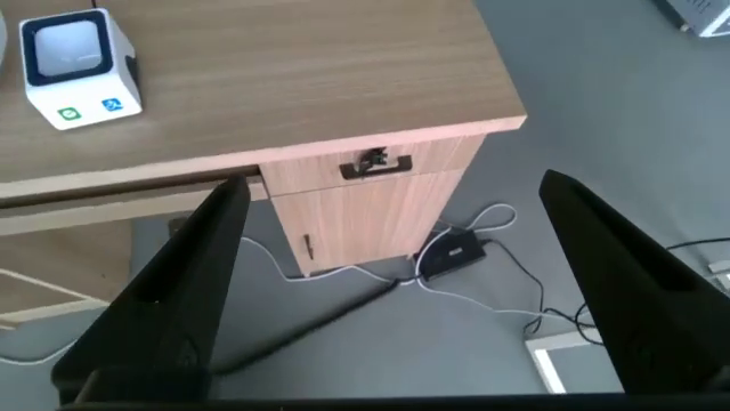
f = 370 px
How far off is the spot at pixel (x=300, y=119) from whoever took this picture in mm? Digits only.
445
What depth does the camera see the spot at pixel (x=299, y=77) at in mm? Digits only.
470
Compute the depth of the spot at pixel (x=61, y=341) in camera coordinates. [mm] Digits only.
883
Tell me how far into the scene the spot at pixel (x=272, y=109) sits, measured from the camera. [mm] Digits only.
447
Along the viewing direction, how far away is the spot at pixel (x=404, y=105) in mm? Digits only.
467
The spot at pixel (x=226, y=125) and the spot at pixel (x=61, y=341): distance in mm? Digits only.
835
